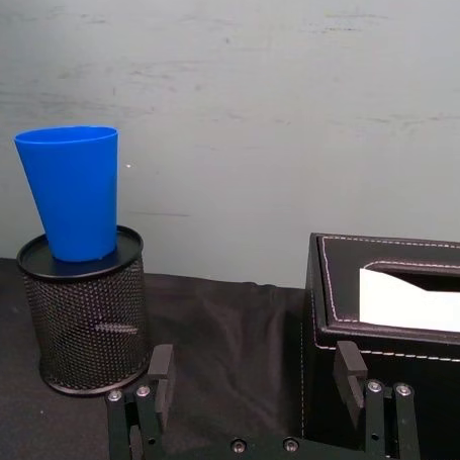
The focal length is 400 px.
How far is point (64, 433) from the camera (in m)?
0.250
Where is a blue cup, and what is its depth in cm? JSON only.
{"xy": [70, 163], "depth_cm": 22.9}
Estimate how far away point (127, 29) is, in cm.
62.5
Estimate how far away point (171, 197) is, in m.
0.724
